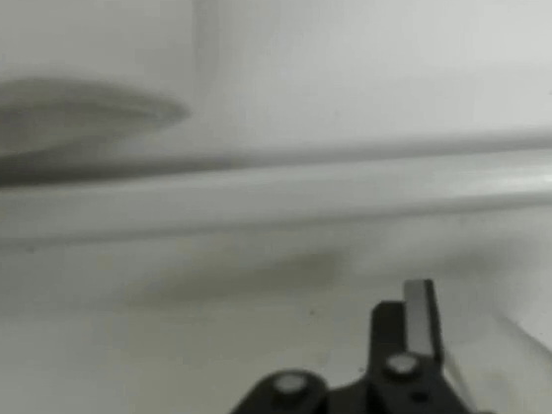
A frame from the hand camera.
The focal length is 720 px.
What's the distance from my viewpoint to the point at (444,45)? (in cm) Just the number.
19.6

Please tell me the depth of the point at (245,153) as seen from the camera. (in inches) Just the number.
7.7

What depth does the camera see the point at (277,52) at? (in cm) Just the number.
19.5

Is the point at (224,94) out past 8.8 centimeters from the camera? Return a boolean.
true

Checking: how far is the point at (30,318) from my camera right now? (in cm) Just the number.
19.4

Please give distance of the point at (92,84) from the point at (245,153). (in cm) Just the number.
5.2

